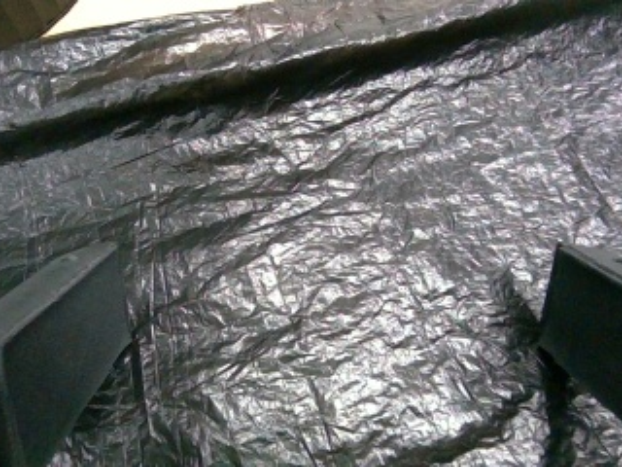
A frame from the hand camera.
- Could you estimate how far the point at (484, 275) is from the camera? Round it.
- 10 cm
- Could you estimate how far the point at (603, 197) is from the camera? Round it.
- 12 cm
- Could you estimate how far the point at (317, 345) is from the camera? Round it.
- 10 cm
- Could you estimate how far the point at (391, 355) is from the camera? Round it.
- 10 cm
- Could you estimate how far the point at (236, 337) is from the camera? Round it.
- 10 cm
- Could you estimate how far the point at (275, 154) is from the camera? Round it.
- 12 cm
